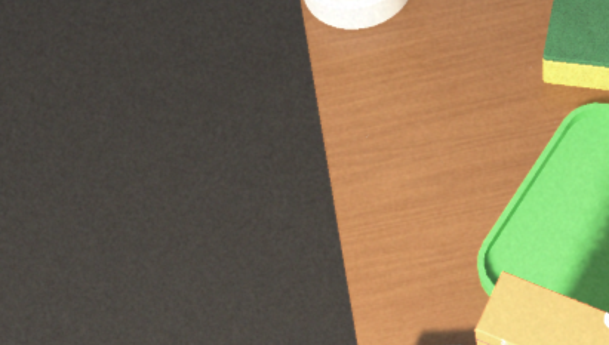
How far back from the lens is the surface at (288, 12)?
1.73 m.
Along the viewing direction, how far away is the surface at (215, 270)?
1.52 m.
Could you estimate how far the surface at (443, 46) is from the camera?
0.87 m.
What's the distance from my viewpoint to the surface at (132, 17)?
1.78 m.
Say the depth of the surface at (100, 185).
1.63 m.
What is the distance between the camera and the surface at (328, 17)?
0.89 m.
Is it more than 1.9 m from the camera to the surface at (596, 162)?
Nope.
